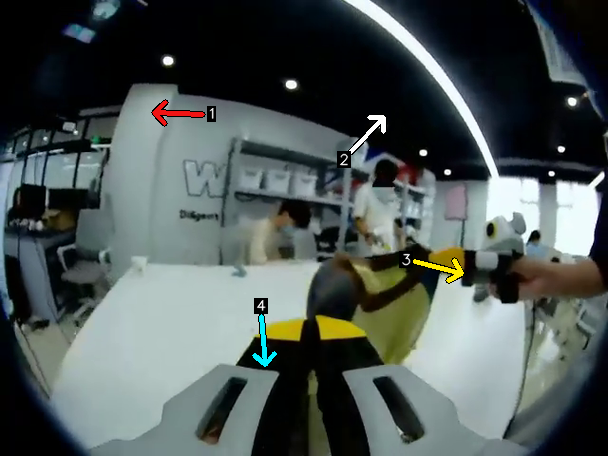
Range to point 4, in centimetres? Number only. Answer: 6.2
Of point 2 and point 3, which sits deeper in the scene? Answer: point 2
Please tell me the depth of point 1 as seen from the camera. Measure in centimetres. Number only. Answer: 162.4
